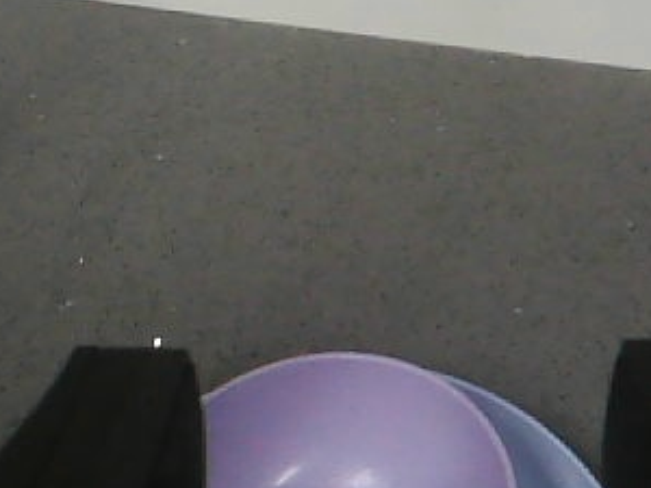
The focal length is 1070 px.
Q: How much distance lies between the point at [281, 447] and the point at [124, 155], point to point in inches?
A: 10.5 in
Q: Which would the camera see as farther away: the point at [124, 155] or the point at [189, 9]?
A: the point at [189, 9]
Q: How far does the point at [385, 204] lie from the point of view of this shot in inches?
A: 22.8 in
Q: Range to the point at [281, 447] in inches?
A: 17.3 in
